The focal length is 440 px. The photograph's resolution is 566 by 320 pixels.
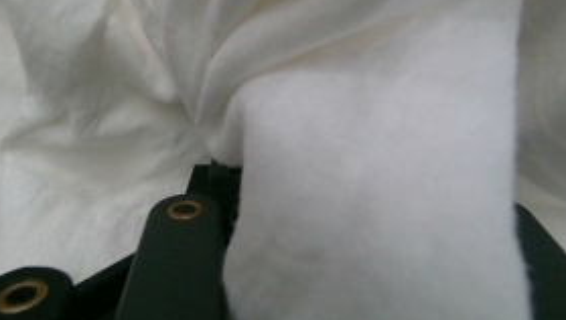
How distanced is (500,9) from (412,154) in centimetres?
3.4

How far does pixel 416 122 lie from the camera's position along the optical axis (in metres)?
0.074

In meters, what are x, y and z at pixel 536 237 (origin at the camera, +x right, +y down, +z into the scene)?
(0.040, 0.012, 0.072)

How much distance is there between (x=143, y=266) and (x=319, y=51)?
4.9cm

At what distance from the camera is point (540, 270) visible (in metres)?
0.065

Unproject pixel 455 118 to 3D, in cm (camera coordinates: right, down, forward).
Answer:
(2.9, -0.7, 7.4)

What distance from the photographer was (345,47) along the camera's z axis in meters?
0.081

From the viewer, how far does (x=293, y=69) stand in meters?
0.082

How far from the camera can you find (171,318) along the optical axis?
5.7cm

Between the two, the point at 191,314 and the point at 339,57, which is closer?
the point at 191,314

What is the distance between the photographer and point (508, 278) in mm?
62

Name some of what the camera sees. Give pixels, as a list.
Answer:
- white garment (376, 235)

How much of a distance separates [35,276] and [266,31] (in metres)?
0.056

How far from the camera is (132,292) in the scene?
0.061 metres

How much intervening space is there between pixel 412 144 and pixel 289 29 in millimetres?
31

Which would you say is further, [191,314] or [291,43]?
[291,43]

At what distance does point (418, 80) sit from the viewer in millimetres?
77
